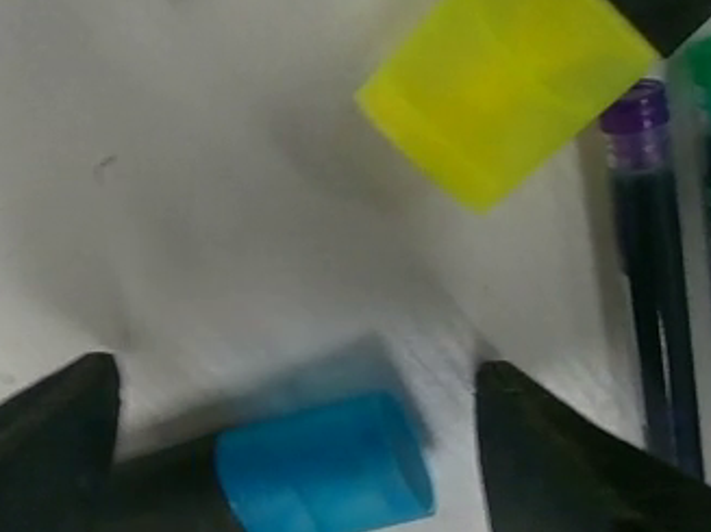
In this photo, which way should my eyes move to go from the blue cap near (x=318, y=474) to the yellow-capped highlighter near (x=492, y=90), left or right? right
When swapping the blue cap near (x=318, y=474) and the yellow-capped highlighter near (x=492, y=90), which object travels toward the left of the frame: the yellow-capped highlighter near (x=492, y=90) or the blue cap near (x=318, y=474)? the yellow-capped highlighter
